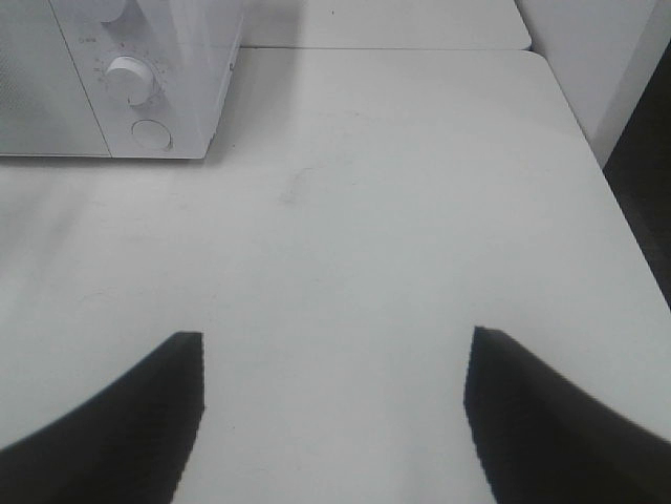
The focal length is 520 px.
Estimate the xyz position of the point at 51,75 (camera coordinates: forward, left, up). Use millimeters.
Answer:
(455, 244, 134)

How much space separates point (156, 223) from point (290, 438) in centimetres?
23.9

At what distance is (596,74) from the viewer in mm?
580

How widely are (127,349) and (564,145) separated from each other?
480 millimetres

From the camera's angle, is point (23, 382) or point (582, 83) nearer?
point (23, 382)

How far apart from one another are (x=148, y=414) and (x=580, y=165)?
0.557 meters

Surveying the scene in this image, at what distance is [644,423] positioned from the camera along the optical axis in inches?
14.49

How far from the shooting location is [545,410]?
84 mm

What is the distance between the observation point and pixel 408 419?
1.204ft

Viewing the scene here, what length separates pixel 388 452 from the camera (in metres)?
0.352

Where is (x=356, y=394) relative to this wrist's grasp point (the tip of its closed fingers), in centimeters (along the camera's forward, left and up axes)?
(25.8, -1.5, -8.6)

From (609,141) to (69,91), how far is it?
0.555 metres

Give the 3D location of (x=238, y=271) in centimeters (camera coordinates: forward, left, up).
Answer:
(45.2, 8.4, -3.5)

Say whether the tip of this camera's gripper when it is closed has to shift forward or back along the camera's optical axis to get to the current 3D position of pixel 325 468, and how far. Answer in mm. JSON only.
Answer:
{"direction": "forward", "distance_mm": 225}

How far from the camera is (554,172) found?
54.4cm

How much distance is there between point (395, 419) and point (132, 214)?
0.995ft

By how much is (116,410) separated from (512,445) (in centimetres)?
6.9

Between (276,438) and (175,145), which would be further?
(175,145)

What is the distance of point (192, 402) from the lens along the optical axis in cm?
10.9

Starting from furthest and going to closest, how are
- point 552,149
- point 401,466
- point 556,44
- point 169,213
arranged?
point 556,44
point 552,149
point 169,213
point 401,466

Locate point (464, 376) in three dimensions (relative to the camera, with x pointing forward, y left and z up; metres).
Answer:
(0.388, -0.095, -0.107)

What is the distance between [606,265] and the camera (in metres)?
0.463

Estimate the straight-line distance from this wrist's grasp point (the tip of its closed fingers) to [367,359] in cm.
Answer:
28.5

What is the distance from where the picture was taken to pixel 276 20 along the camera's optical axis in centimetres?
74.7

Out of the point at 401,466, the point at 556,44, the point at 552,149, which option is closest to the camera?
the point at 401,466

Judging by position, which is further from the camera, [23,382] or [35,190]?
[35,190]

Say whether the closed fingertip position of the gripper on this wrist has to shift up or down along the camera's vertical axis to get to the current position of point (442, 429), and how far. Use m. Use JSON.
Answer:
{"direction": "down", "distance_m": 0.105}
